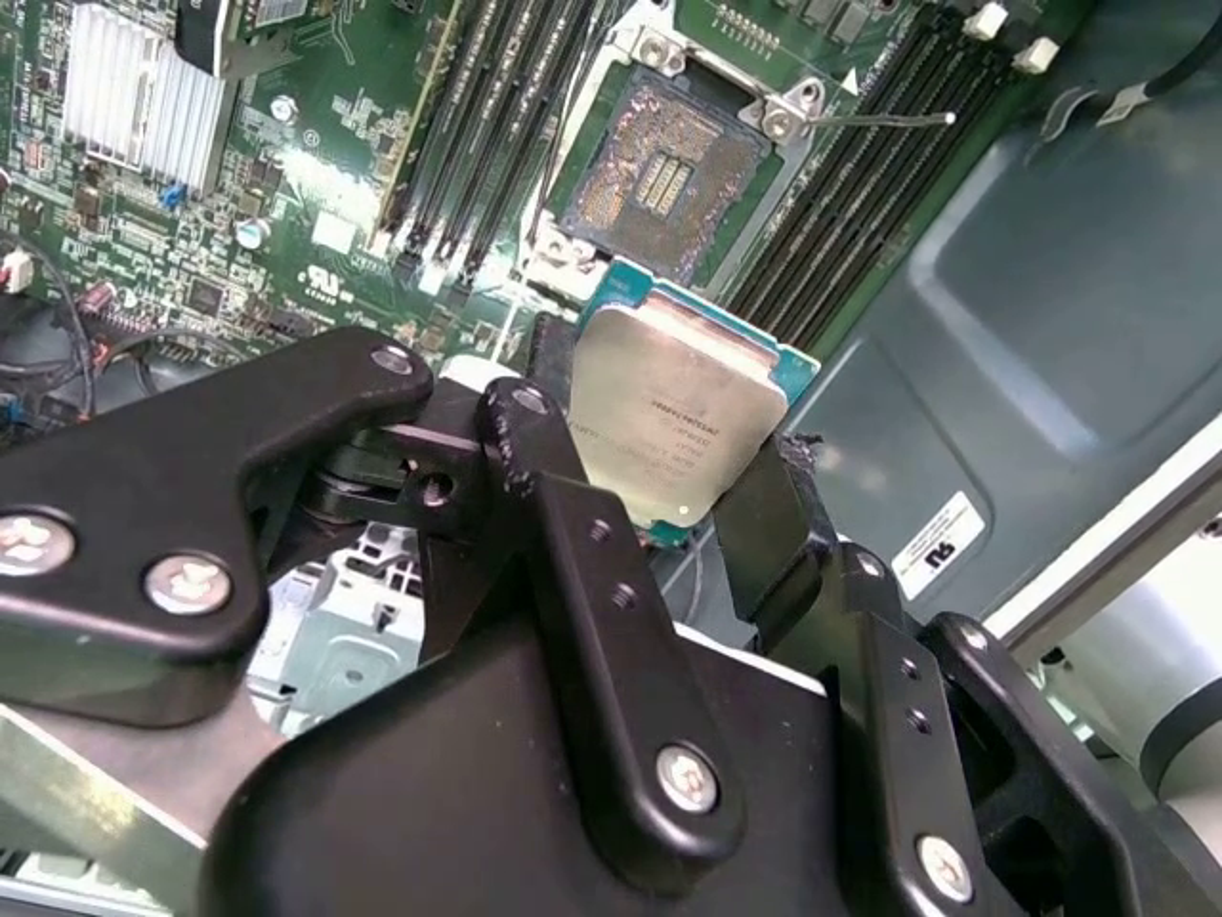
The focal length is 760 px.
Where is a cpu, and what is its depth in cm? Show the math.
Pixel: (678, 430)
Edges: (574, 351), (754, 459)
Apparent size = sqrt((754 - 574)**2 + (459 - 351)**2) = 210 px
Actual size ~ 4.3 cm
Depth = focal length * actual size / apparent size = 760 * 4.3 / 210 = 15.6 cm
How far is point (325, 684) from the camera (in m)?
0.278
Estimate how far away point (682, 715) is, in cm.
6.7
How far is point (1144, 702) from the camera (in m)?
0.317
